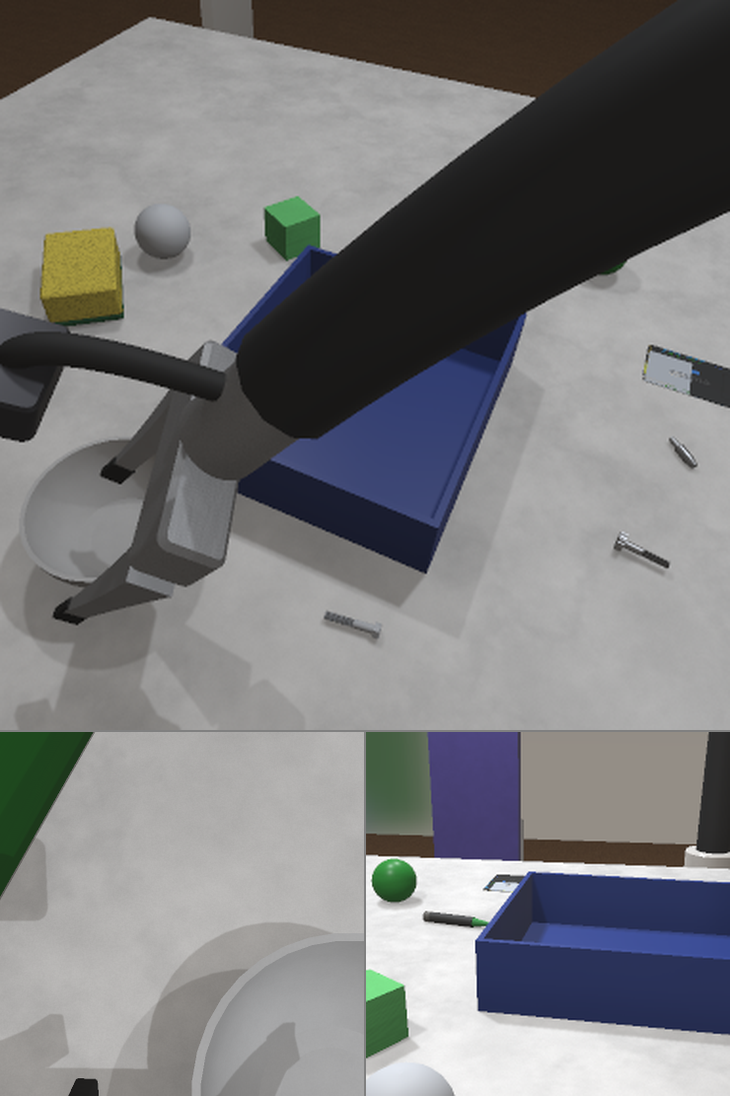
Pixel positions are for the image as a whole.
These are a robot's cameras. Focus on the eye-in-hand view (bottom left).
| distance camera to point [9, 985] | 22.6 cm |
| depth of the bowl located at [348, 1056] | 20.5 cm |
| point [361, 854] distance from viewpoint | 24.5 cm |
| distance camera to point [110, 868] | 24.6 cm |
